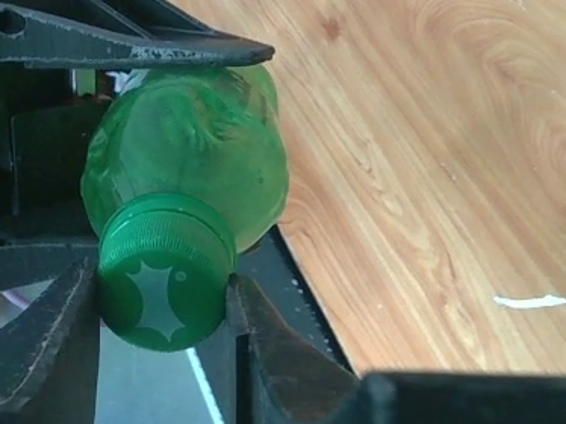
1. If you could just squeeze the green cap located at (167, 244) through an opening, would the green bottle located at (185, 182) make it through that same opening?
No.
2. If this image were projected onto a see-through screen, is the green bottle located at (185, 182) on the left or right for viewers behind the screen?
Right.
